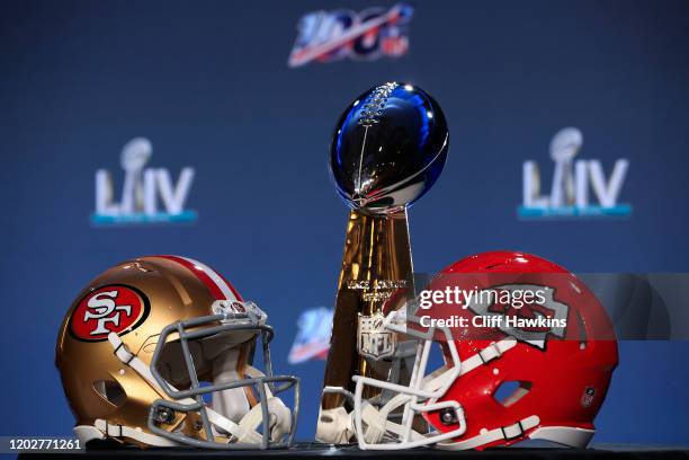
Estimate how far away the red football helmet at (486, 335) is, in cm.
469.4
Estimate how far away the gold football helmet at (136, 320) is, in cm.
476.3
